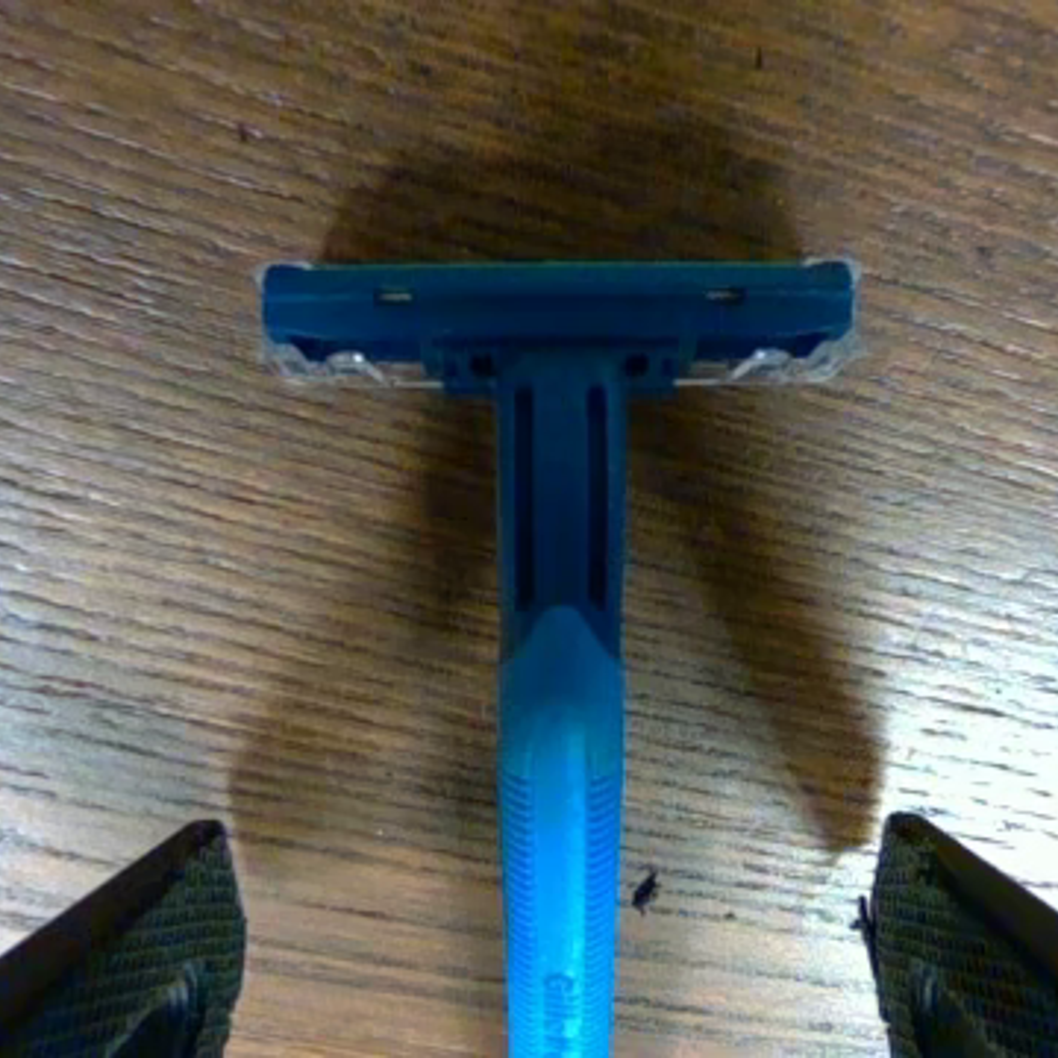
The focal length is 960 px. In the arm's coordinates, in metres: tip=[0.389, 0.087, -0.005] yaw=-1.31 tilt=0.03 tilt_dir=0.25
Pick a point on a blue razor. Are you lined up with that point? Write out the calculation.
Blue razor: at (556, 339)
Going straight down, the gripper lands at: (555, 868)
Error right in the picture ≈ -0.001 m
Error up in the picture ≈ 0.055 m
Picture right, in the arm's axes = (cos(yaw), sin(yaw)) = (cos(-1.31), sin(-1.31)) = (0.258, -0.966)
Picture up, in the arm's axes = (-sin(yaw), cos(yaw)) = (0.966, 0.258)
Move = error right · picture right + error up · picture up = -0.001 · (0.258, -0.966) + 0.055 · (0.966, 0.258) = (0.053, 0.015) m
New position = tip + move = (0.389, 0.087) + (0.053, 0.015) = (0.442, 0.102) m
Distance to move = √(0.053² + 0.015²) = 0.055 m
Lined up (within 0.02 m)? 0.055 ≥ 0.02, so no
